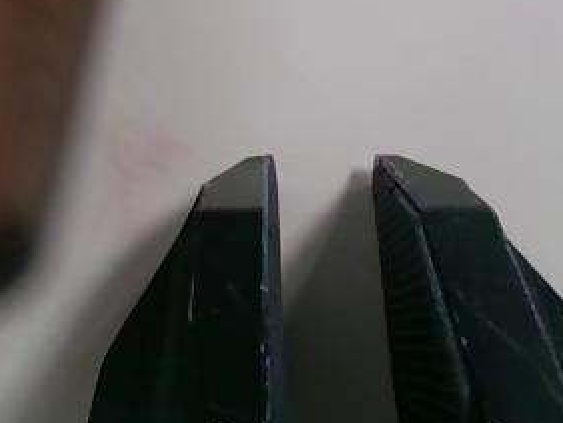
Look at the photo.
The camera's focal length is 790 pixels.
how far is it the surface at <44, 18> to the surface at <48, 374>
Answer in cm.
4.8 centimetres
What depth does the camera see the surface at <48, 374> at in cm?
9.6 centimetres
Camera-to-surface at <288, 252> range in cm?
10.4 centimetres
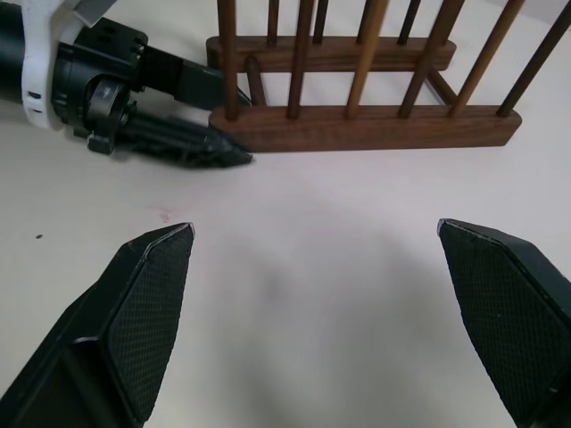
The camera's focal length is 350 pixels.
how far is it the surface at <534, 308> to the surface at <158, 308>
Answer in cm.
7.4 centimetres
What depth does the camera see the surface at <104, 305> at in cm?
6.1 centimetres
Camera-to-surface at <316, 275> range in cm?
16.9 centimetres
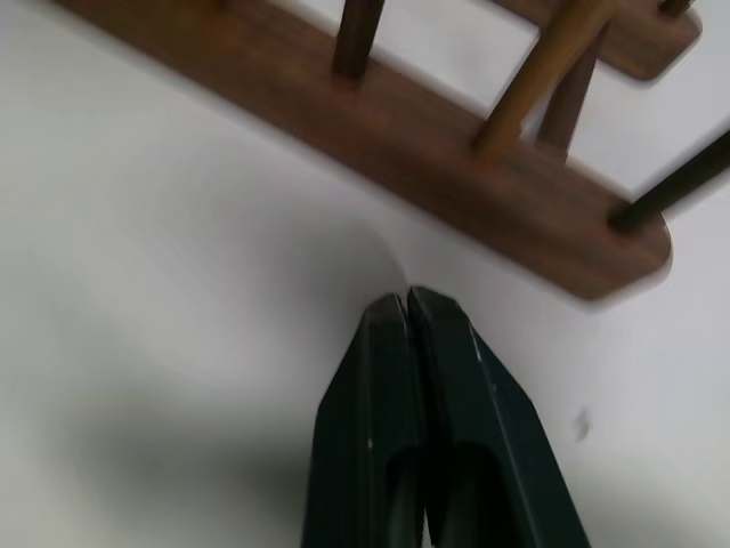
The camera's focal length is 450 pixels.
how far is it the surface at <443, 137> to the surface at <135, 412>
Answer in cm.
8.8 centimetres
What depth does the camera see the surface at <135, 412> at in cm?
8.8 centimetres
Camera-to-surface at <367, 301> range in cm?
10.4 centimetres
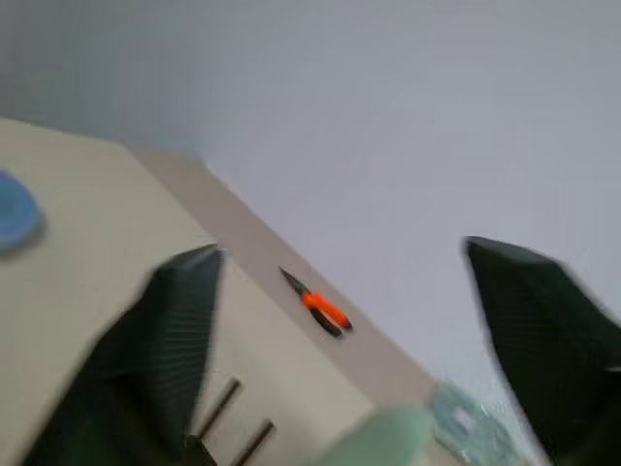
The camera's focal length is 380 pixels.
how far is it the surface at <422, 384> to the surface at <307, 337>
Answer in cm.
22.1 centimetres
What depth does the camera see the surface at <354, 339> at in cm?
63.6 centimetres
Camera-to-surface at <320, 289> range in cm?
72.1 centimetres
